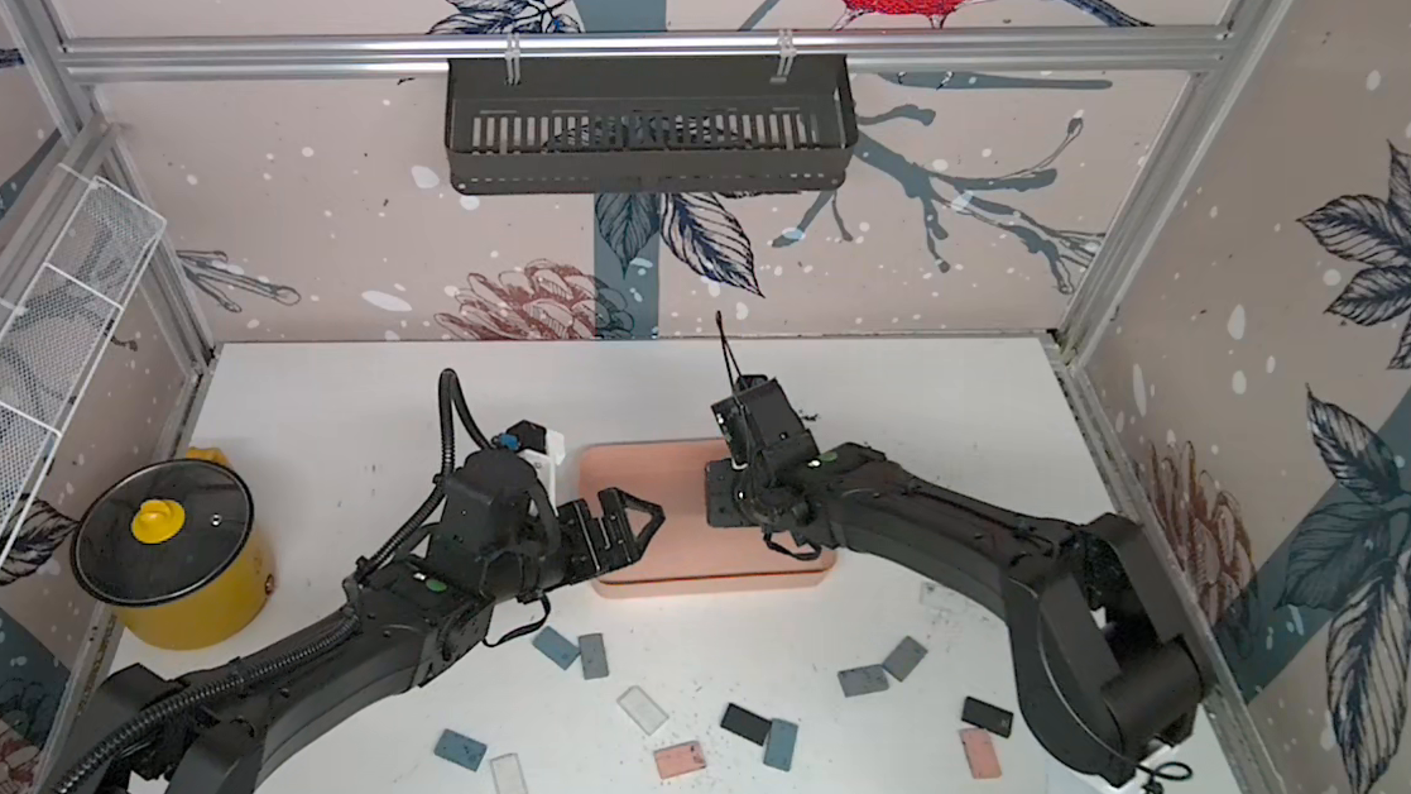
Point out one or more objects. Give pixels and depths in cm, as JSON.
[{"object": "white eraser", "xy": [649, 716], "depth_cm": 90.1}, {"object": "pink eraser", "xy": [685, 757], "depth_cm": 87.0}, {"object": "black eraser", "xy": [738, 721], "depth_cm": 90.1}]
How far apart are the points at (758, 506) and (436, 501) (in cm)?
28.5
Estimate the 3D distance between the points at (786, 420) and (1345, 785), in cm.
60.6
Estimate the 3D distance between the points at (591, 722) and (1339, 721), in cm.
67.8
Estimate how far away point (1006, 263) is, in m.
1.18
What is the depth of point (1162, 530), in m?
1.09
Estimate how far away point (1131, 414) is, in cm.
115.0
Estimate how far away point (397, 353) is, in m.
1.26
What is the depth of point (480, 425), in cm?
79.4
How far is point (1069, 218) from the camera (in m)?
1.13
